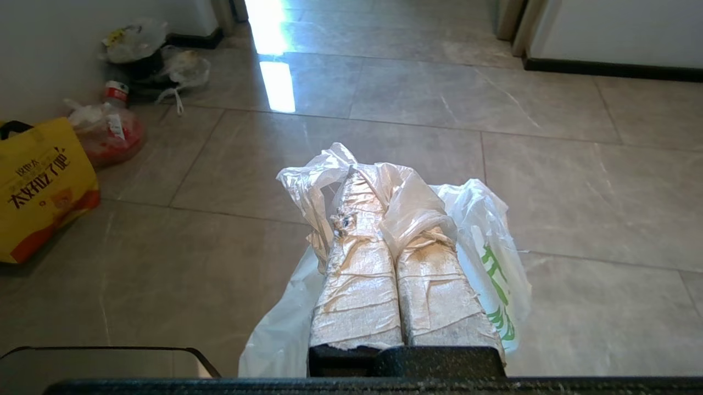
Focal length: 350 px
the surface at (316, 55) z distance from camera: 1.39 meters
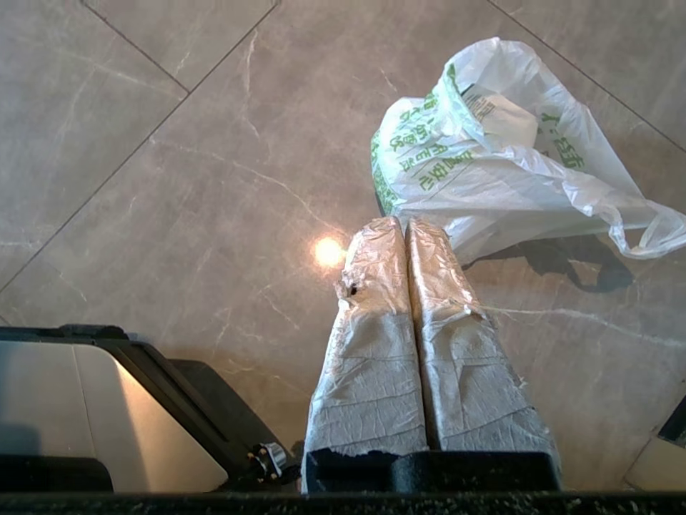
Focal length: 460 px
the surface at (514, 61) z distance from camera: 0.50 meters
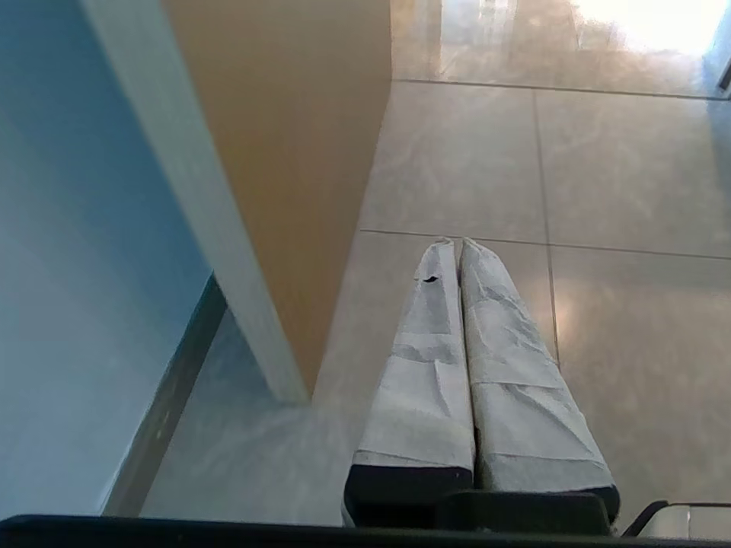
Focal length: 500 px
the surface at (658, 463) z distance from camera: 0.70 meters
